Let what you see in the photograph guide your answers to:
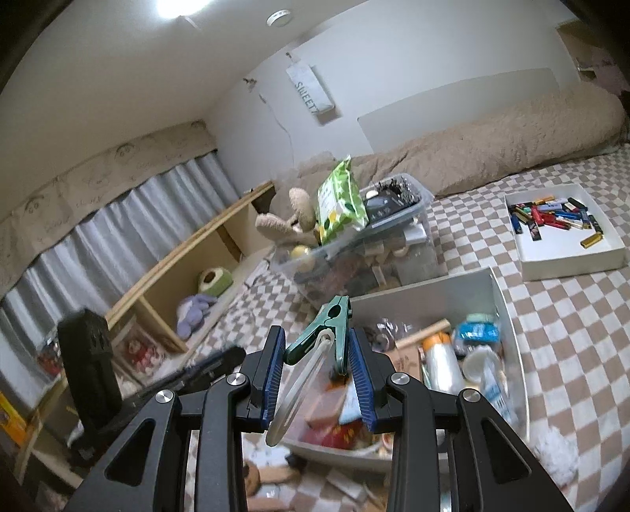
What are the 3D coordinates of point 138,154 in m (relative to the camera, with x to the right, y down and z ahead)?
(-0.898, -0.583, 0.868)

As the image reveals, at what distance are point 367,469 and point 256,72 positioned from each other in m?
1.576

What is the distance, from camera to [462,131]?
732mm

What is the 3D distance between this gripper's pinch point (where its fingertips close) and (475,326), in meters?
0.268

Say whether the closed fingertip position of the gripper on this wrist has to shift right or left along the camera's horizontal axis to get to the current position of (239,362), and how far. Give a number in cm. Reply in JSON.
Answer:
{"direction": "left", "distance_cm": 6.9}

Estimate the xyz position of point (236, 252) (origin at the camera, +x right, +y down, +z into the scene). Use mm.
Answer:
(-450, -100, 1291)

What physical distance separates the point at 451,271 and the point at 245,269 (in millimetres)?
885

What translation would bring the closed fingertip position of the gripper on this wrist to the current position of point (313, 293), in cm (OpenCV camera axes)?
(-1.0, 1.8, 45.0)

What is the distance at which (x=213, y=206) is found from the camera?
126.1 centimetres

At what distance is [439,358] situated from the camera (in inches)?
10.23

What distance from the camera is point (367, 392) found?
0.236ft

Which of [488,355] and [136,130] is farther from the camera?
[136,130]

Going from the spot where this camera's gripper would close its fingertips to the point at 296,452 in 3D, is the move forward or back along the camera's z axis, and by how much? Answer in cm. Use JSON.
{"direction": "forward", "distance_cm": 14.4}

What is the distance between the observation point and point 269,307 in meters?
0.774

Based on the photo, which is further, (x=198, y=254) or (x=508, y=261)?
(x=198, y=254)

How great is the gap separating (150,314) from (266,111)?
1.154 m

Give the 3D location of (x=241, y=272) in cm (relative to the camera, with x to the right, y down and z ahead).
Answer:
(-36.3, 0.9, 111.9)

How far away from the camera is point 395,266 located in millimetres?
507

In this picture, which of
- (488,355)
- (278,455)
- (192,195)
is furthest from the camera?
(192,195)

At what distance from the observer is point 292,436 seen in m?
0.298

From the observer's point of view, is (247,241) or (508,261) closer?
(508,261)

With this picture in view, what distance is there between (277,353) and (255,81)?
56.90 inches

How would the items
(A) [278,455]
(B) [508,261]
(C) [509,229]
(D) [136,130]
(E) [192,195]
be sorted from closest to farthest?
(A) [278,455] < (B) [508,261] < (C) [509,229] < (D) [136,130] < (E) [192,195]

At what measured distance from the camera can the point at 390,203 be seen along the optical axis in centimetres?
46.2

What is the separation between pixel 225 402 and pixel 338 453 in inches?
8.03

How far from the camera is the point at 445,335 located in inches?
11.08

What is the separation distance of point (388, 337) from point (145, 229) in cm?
110.5
